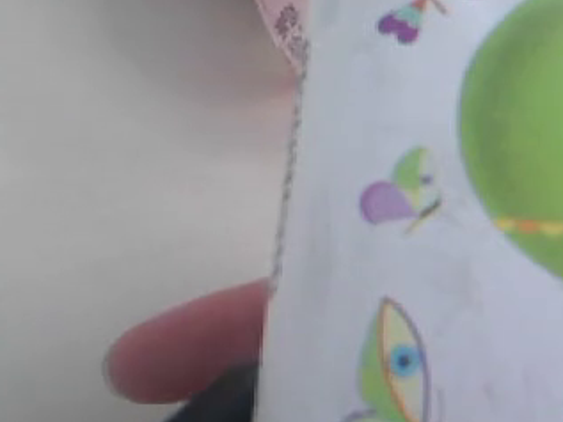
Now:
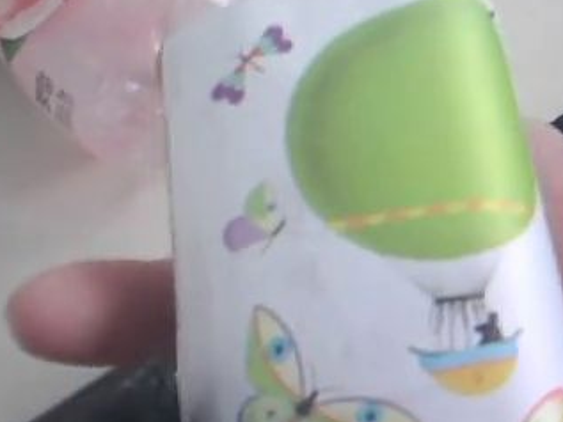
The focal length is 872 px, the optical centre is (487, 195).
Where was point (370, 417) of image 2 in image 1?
moved
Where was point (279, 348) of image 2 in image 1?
moved
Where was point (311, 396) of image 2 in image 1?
moved
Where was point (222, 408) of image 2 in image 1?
moved
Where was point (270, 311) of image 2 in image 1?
moved
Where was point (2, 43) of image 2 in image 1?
out of view
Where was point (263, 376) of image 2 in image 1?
moved
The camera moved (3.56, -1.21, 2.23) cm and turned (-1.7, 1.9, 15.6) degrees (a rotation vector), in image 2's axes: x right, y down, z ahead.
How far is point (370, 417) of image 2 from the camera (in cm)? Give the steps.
Same point in image 1: it moved, so can't triangulate
Depth ≈ 10.0 cm
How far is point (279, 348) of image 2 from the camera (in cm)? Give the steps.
Same point in image 1: it moved, so can't triangulate
Depth ≈ 10.3 cm
